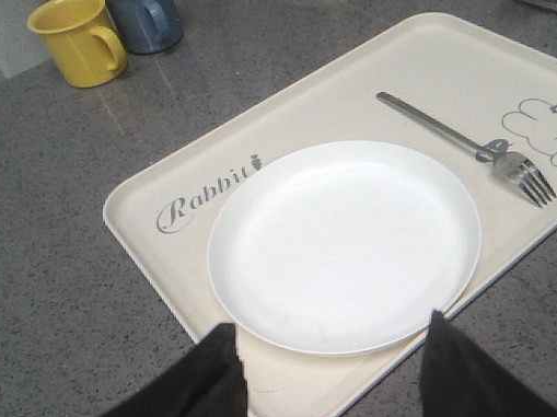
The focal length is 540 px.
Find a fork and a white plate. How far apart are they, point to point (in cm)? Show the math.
Fork: at (513, 166), depth ~ 38.2 cm
White plate: at (350, 238), depth ~ 37.8 cm
Gap across the image ~ 12.6 cm
Depth gap = 38.2 - 37.8 = 0.4 cm
Total distance = sqrt(gap across the image**2 + depth gap**2) = sqrt(12.6**2 + 0.4**2) = 12.6 cm
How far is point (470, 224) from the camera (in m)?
0.355
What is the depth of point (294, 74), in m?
0.528
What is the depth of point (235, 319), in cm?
32.9
